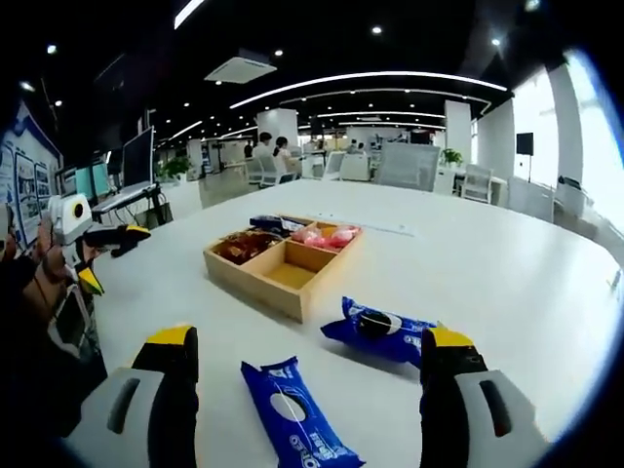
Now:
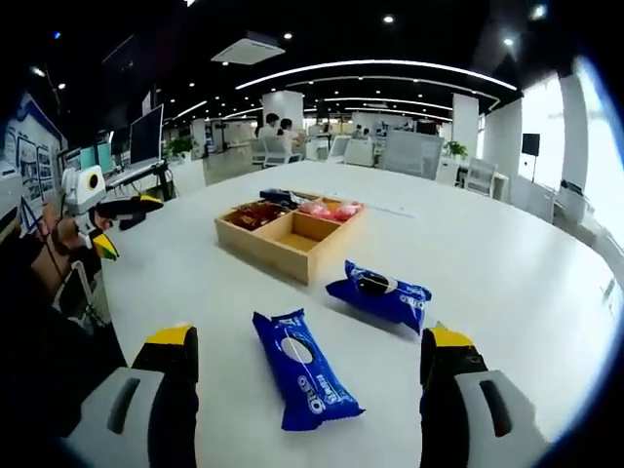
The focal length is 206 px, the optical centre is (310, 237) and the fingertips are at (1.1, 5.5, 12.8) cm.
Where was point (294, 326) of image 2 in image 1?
[285, 379]
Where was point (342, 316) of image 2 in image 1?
[339, 357]
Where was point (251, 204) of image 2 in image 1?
[239, 233]
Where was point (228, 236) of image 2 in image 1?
[217, 269]
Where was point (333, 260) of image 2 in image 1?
[331, 291]
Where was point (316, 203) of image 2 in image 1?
[310, 229]
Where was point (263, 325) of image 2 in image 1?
[252, 376]
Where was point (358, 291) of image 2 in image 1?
[357, 332]
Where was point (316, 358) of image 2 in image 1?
[310, 415]
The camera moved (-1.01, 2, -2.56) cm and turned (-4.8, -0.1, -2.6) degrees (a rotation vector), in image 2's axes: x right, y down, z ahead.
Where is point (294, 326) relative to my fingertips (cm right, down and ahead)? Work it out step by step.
In image 1: (285, 379)
Lens distortion: too large to triangulate
Estimated depth ≈ 16.2 cm
Right of the camera ≈ -1.3 cm
Down from the camera ≈ 7.5 cm
Offset = (right, down, depth) - fingertips = (-1.3, 7.5, 16.2) - (1.1, 5.5, 12.8) = (-2.4, 2.0, 3.4) cm
Would the fingertips close on that exact spot? no
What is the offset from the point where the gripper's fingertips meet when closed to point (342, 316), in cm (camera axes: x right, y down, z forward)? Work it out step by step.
In image 1: (339, 357)
Lens distortion: too large to triangulate
Estimated depth ≈ 21.6 cm
Right of the camera ≈ 3.6 cm
Down from the camera ≈ 8.8 cm
Offset = (right, down, depth) - fingertips = (3.6, 8.8, 21.6) - (1.1, 5.5, 12.8) = (2.5, 3.3, 8.8) cm
Would the fingertips close on that exact spot? no
